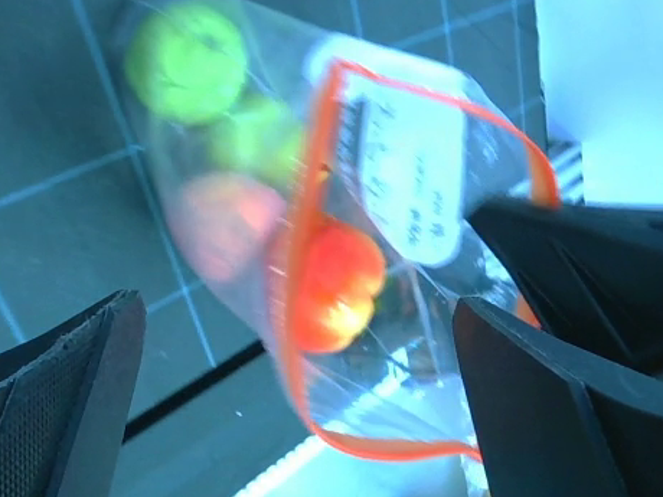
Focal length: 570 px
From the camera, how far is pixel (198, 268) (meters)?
Estimated at 0.380m.

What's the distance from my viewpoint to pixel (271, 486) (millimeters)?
Approximately 504mm.

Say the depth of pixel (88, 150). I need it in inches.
About 13.5in.

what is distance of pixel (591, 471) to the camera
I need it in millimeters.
I'd estimate 81mm.

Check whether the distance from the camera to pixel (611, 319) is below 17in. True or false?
true

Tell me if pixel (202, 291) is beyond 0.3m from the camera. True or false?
true

